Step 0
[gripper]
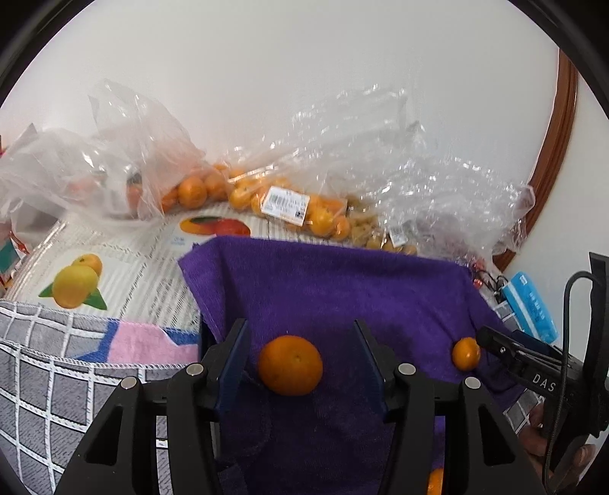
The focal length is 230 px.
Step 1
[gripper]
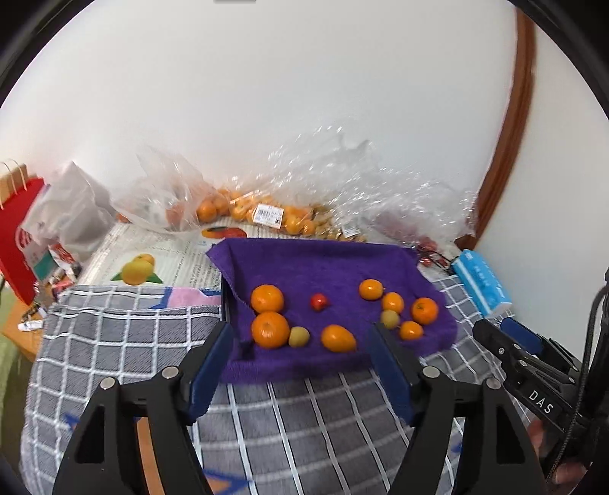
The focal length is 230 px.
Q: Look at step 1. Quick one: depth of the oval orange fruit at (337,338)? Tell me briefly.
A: 25.3 cm, roughly.
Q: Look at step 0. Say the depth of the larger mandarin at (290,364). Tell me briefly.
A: 12.8 cm.
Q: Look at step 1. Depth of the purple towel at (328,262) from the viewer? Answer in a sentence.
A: The purple towel at (328,262) sits about 39.7 cm away.
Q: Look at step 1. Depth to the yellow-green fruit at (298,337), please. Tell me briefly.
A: Looks like 25.6 cm.
